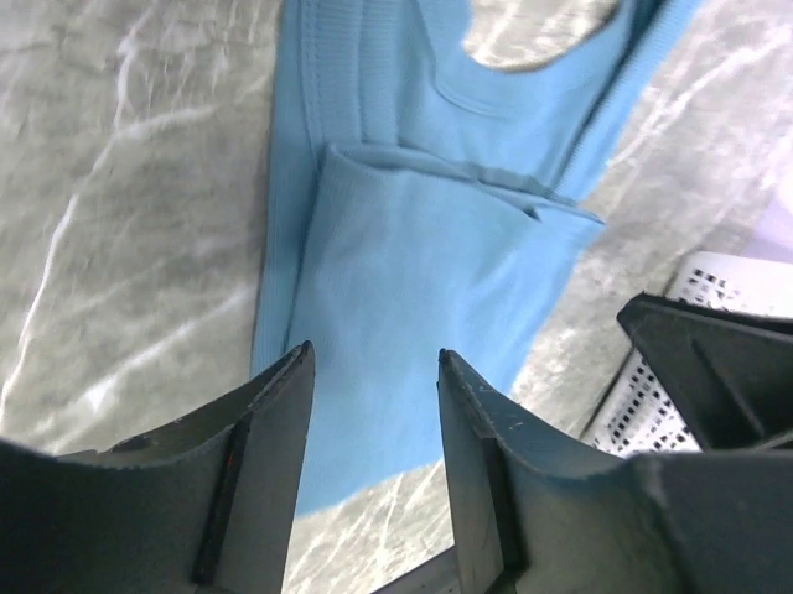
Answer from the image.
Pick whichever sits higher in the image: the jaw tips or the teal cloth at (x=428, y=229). the teal cloth at (x=428, y=229)
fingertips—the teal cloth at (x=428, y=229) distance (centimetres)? 8.3 centimeters
